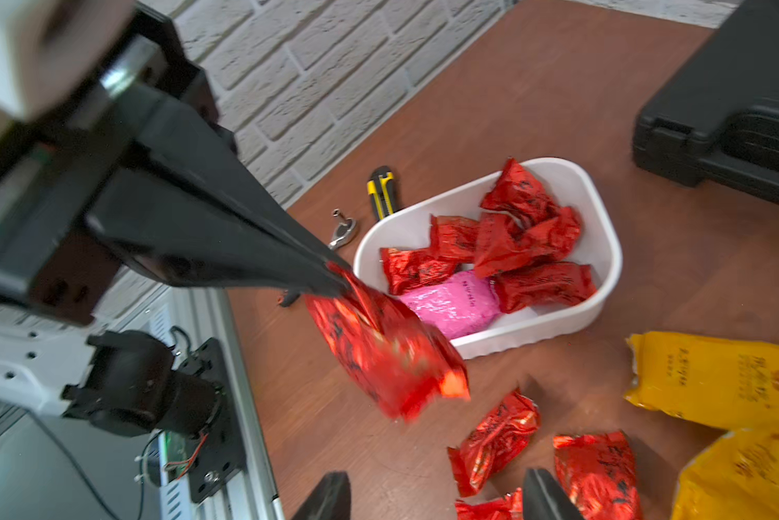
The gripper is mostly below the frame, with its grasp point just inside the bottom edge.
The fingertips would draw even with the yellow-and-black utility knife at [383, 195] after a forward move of 0.441 m.
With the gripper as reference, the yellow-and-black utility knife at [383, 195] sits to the left.
